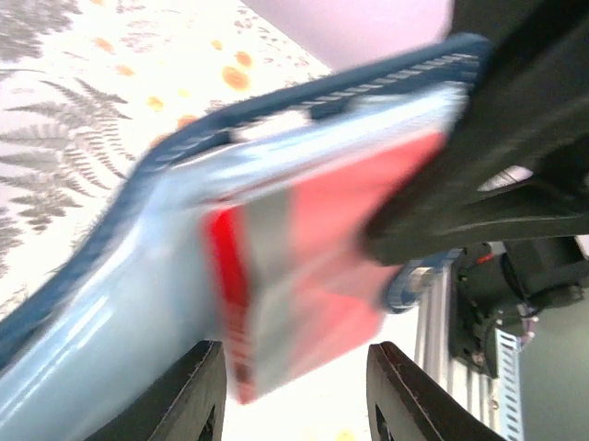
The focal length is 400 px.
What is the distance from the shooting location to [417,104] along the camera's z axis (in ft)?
0.26

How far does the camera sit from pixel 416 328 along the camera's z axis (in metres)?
0.44

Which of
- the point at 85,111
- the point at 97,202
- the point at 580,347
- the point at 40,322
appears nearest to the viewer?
the point at 40,322

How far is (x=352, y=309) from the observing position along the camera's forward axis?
11.2 cm

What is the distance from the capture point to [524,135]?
0.263 feet

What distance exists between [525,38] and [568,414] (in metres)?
0.58

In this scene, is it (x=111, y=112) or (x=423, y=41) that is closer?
(x=111, y=112)

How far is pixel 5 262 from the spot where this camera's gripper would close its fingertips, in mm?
257

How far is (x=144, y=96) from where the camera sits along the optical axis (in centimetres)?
38.7

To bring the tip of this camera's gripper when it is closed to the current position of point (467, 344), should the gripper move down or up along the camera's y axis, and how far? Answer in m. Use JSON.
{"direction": "down", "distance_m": 0.107}

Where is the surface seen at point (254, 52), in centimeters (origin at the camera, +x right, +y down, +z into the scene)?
(-5.1, -21.5, 50.8)

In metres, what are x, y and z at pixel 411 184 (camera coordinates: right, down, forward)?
(0.025, -0.008, 0.086)

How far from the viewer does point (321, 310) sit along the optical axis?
102mm

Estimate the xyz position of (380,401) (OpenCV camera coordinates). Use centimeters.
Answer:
(1.9, 3.9, 8.7)

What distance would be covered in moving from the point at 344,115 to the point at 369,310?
0.218ft

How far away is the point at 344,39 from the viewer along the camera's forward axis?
63.0 centimetres

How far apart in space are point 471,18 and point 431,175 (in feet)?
0.14

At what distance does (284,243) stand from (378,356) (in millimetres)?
33

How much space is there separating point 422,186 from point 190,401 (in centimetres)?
6.3

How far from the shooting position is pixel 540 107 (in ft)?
0.26

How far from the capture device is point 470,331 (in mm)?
465

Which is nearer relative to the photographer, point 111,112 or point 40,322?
point 40,322

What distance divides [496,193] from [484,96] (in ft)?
0.11

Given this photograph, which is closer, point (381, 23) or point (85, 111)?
point (85, 111)

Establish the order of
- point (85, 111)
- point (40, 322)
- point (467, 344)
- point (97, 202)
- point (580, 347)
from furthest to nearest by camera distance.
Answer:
point (580, 347)
point (467, 344)
point (85, 111)
point (97, 202)
point (40, 322)

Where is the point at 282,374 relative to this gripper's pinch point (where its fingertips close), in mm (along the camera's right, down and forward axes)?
(-4, 12, 23)

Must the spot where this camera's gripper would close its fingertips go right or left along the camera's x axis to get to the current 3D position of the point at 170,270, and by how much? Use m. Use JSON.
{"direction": "left", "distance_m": 0.024}
